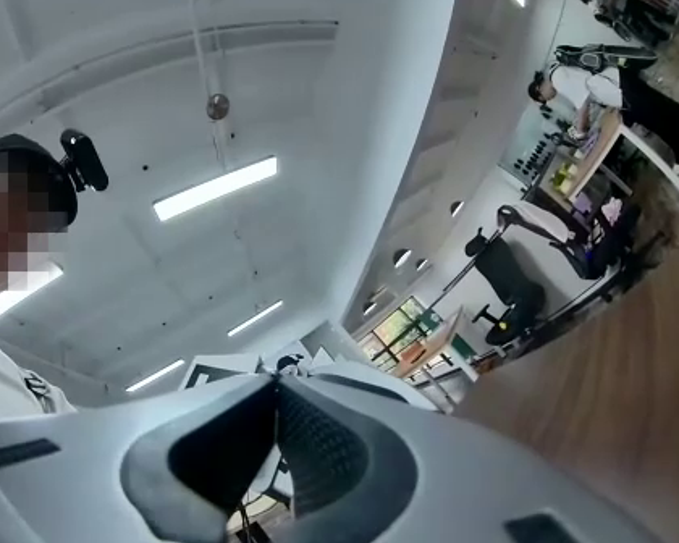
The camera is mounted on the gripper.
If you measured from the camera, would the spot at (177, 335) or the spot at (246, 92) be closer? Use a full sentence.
Looking at the spot at (177, 335) and the spot at (246, 92), what sits nearer the lens is the spot at (246, 92).

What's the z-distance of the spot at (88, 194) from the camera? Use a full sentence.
In camera coordinates, the spot at (88, 194) has a depth of 4.9 feet.

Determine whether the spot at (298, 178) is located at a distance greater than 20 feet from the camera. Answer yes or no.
no

